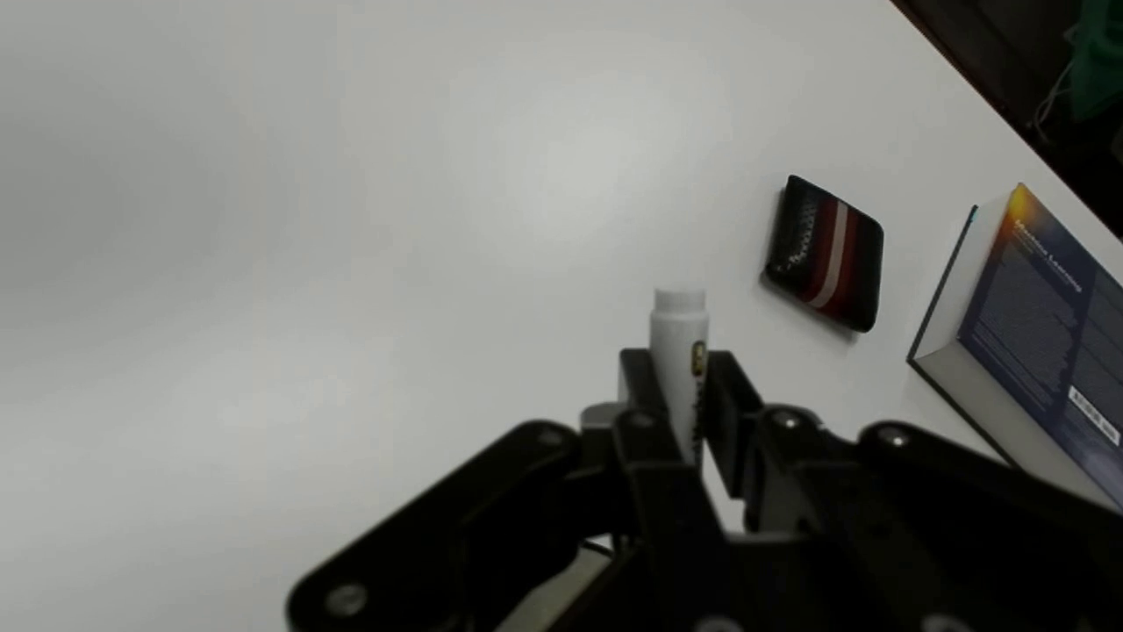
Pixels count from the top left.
Between saying the book is on the photo's right and saying it is on the photo's left, which is the mistake, the second or the first?
the second
To bring the wallet horizontally closer to the book, is moving it rightward in the image the wrong way?
no
